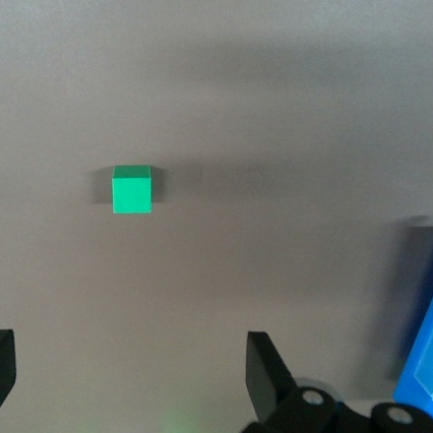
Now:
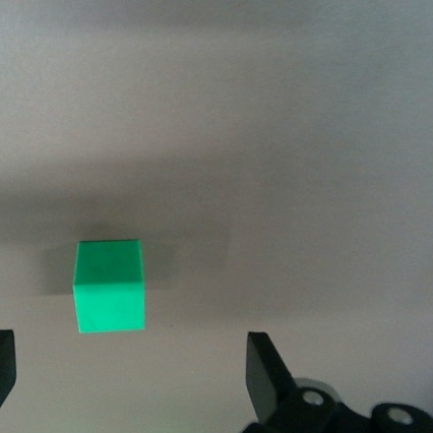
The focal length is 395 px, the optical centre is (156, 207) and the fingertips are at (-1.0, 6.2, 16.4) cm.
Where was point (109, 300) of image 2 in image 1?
[132, 188]
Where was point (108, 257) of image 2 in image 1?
[132, 168]
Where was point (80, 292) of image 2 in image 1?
[117, 181]
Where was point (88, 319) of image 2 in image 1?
[119, 203]
